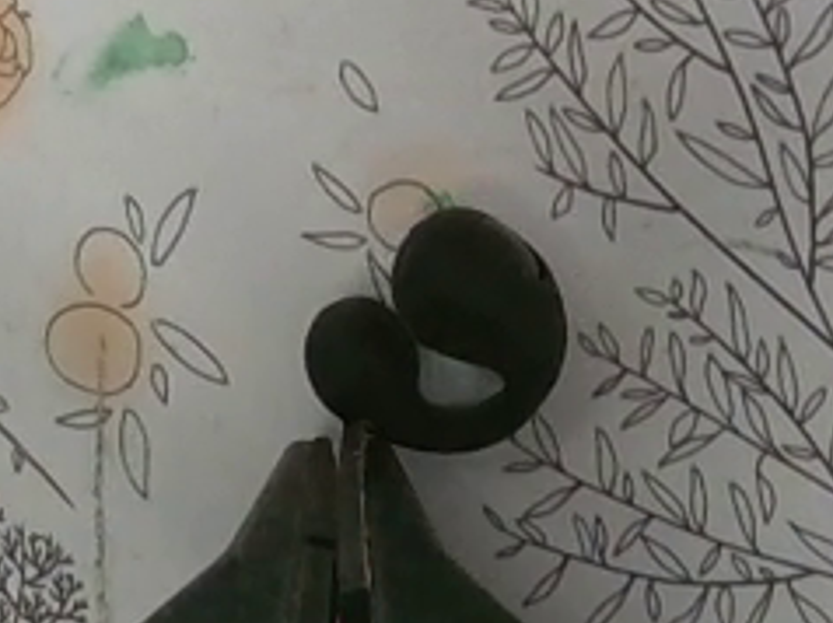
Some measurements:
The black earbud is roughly 2.6 cm across.
